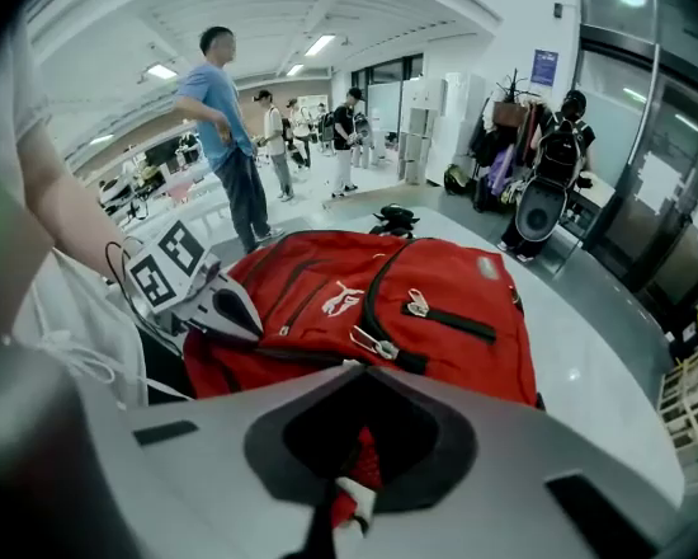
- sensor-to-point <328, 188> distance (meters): 2.91
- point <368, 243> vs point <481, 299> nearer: point <481, 299>
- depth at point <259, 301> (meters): 0.32
